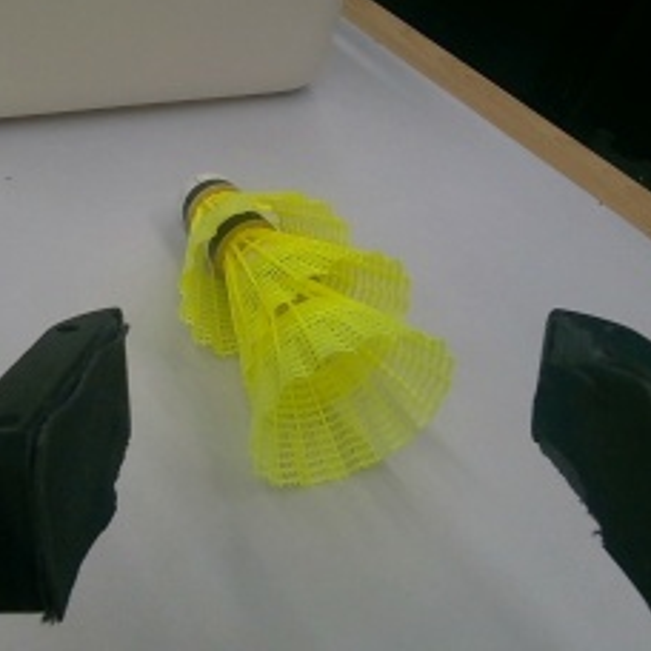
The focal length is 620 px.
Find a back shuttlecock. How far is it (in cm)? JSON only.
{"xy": [295, 301], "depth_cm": 18.9}
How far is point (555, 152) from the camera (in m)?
0.430
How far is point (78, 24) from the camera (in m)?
0.266
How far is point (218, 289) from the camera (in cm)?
22.2
